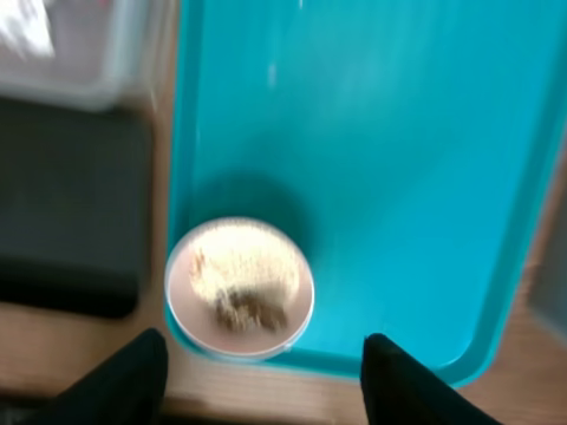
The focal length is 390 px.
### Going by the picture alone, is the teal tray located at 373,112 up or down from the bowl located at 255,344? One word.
up

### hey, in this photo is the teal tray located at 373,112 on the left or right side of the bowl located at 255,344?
right

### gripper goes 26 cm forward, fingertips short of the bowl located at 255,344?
No.

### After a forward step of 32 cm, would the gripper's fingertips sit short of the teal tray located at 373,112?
No.

